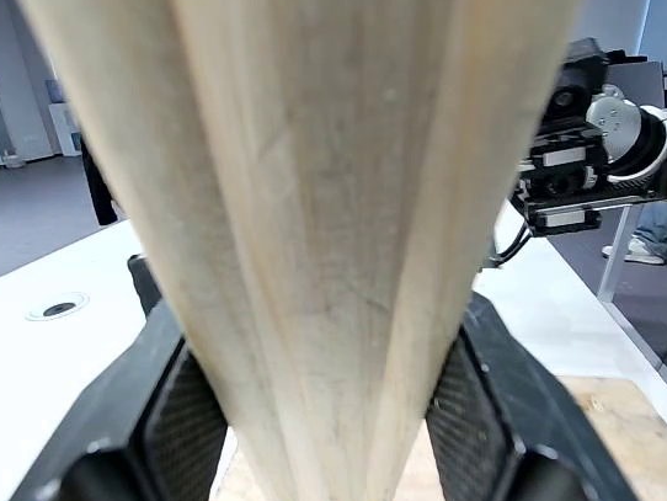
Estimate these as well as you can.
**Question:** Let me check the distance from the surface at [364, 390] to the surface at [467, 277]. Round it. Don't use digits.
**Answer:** One inch

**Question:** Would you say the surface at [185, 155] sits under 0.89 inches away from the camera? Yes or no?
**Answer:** No

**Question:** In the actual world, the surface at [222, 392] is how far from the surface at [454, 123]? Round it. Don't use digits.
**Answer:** Two inches

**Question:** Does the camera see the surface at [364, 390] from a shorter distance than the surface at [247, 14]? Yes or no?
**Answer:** No

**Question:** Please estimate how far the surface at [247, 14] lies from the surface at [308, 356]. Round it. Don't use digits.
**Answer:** Two inches

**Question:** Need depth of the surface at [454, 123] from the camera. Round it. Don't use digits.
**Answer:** Two inches

